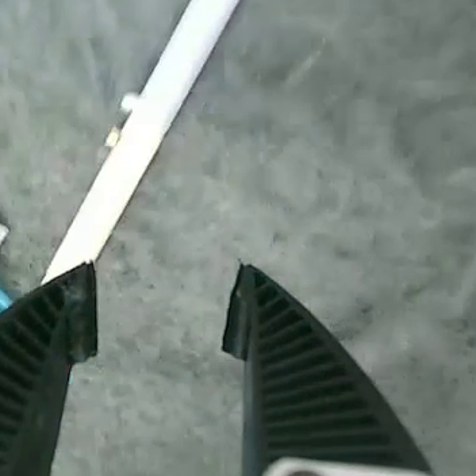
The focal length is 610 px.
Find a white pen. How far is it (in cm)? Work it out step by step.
Location: (165, 95)
Edge pixels: (147, 81), (184, 102)
Span in the image = sqrt((184 - 147)**2 + (102 - 81)**2) = 43 px
Actual span ~ 1.3 cm
Distance = focal length * actual span / span in the image = 610 * 1.3 / 43 = 18.4 cm
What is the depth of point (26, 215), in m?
0.195
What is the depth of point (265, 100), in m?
0.187
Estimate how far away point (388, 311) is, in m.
0.205
